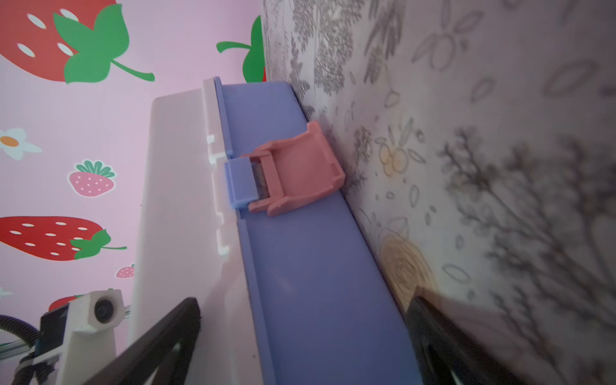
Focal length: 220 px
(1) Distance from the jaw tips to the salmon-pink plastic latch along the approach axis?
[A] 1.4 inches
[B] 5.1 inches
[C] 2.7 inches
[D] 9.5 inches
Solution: C
